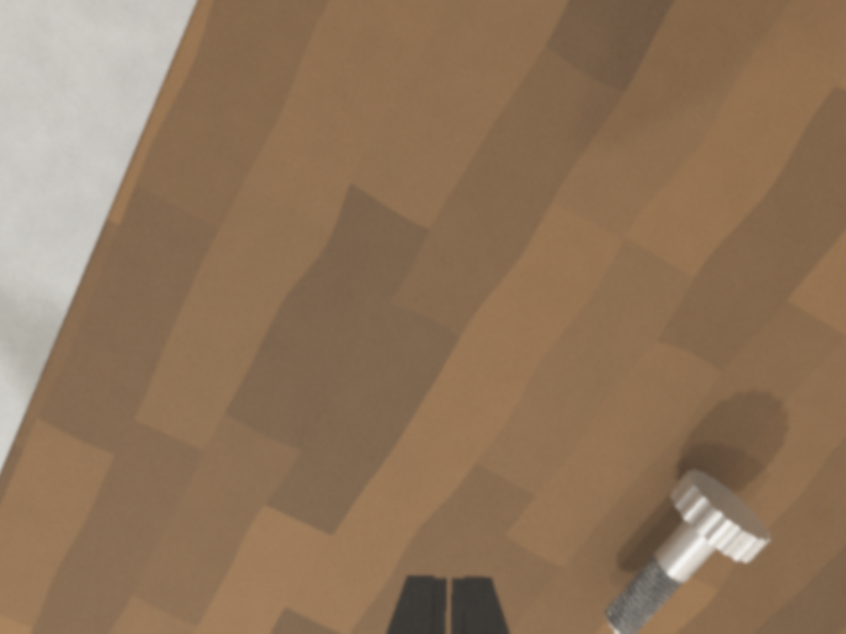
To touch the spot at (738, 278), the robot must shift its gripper 11.2 centimeters to the right, 0.2 centimeters up and 15.6 centimeters forward.
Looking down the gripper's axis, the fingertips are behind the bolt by 12.8 centimeters.
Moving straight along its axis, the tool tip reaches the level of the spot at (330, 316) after 15.1 centimeters.
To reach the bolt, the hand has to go right.
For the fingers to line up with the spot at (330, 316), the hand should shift 4.9 centimeters to the left.
